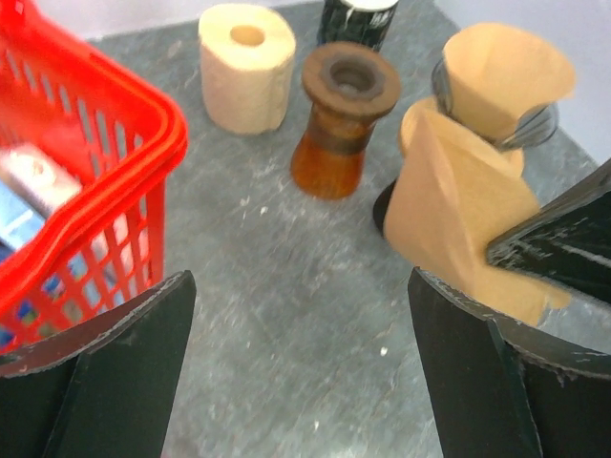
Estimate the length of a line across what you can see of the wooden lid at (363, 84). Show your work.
Physical size ≈ 9.8 cm
Edge pixels: (305, 60), (397, 99)
Size in pixels = √((397 − 305)² + (99 − 60)²) = 100 px
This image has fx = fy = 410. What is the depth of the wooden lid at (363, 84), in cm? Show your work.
Depth = focal length × physical size / size in pixels = 410 × 9.8 / 100 = 40.2 cm
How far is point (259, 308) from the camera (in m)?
0.418
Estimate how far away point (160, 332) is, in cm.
11.2
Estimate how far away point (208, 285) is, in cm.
42.2
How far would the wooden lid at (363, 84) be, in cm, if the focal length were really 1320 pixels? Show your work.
Depth = focal length × physical size / size in pixels = 1320 × 9.8 / 100 = 129.4 cm
